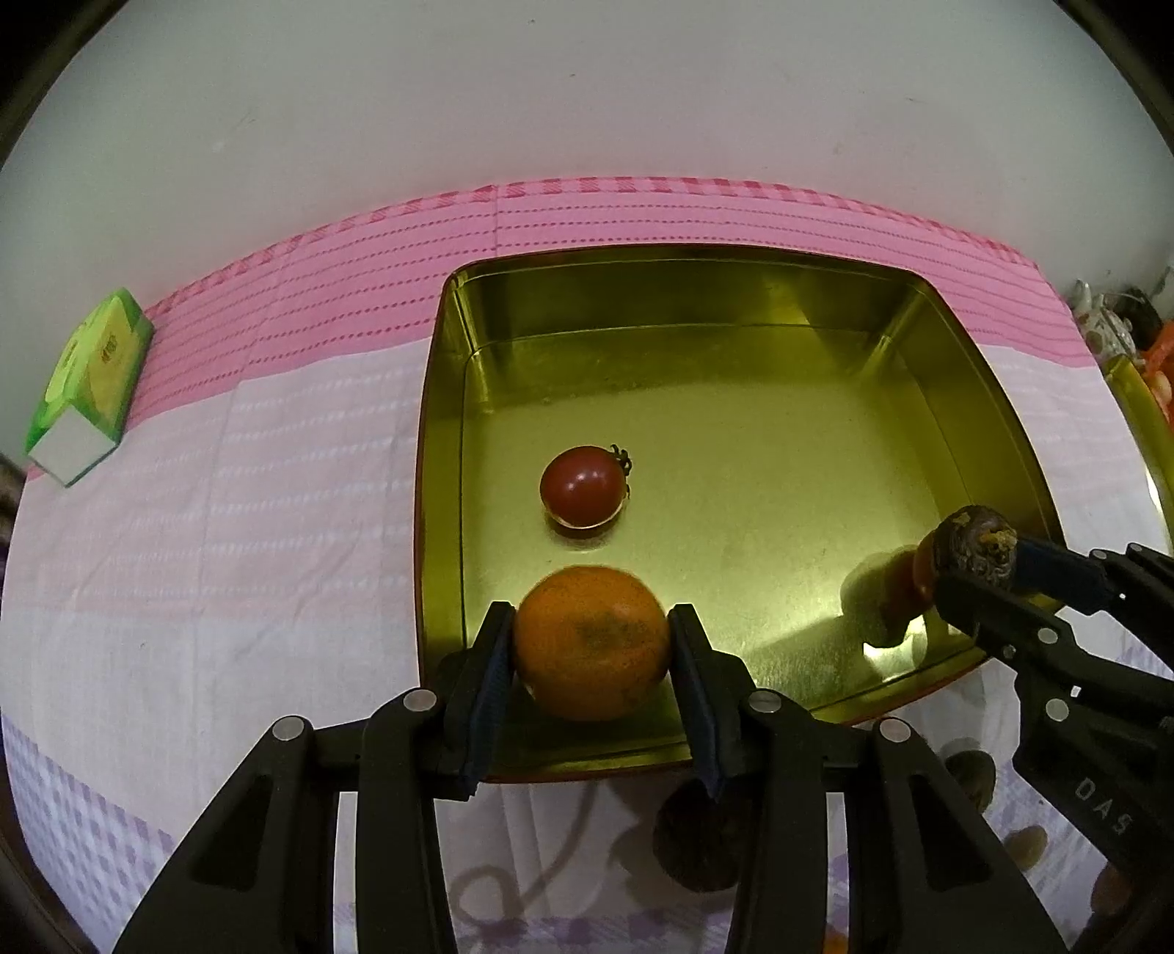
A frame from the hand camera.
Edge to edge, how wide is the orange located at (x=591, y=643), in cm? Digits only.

3.6

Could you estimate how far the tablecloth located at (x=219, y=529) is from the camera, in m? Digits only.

0.161

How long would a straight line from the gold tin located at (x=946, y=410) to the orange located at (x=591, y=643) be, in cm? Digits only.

21.2

